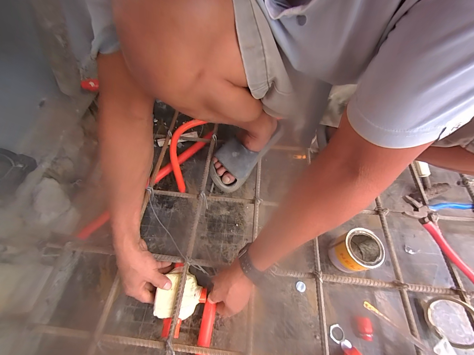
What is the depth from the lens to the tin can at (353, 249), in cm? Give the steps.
Edge pixels: (327, 251), (385, 251)
Actual span across the line of sight ~ 13.6 cm
Apparent span = 385 - 327 = 58 px
Focal length ~ 200 px
Depth = focal length * actual span / apparent span = 200 * 13.6 / 58 = 46.9 cm
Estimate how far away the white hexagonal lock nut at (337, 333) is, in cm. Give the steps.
Edge pixels: (337, 323), (337, 344)
Actual span across the line of sight ~ 4.4 cm
Apparent span = 344 - 323 = 21 px
Depth = focal length * actual span / apparent span = 200 * 4.4 / 21 = 41.9 cm
